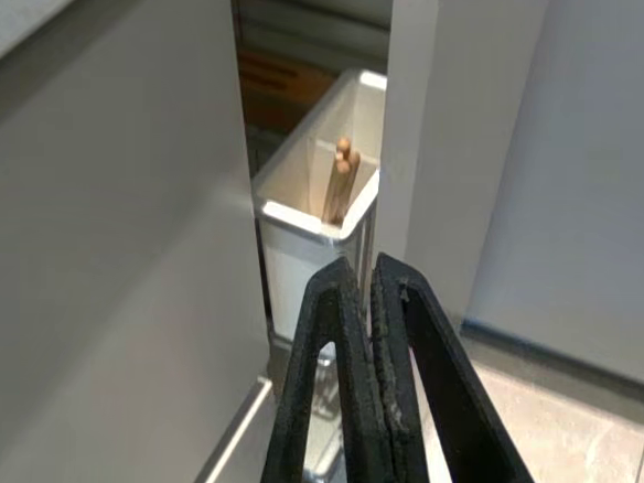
1. From where the camera sits, does the white cup near (302, 233) lie nearer than the spot at pixel (96, 382)? Format: JSON
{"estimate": false}
2. Tell me the distance between the spot at pixel (19, 135) and the white cup near (302, 233). Report lengths in m. No need to be exact. Format: JSON
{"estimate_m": 0.25}
3. what is distance of the spot at pixel (575, 192) to the camera
Report lengths in m. No need to be exact. Format: JSON
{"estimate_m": 0.77}
4. If I'm looking through this camera, how far away is the spot at pixel (103, 277)? Report lengths in m. No need to be exact. Format: JSON
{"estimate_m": 0.30}
5. how far away is the spot at pixel (312, 120) from the camera in this shot
Report lengths in m. No need to be exact. Format: JSON
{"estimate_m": 0.51}
6. Depth ordering question: the spot at pixel (579, 288) in front of the spot at pixel (586, 32) relative to the camera? Format: JSON
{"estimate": false}
